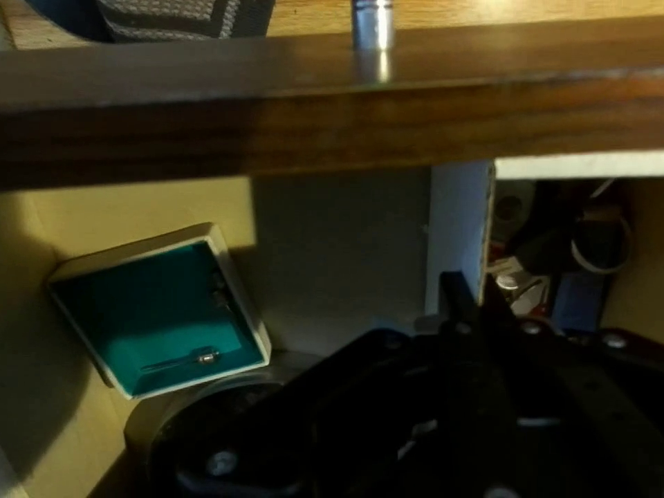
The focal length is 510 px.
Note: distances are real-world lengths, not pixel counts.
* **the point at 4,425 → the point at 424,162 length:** 7 in
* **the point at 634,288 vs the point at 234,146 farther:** the point at 634,288
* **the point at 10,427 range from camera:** 8 in
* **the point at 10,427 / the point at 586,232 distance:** 9 in
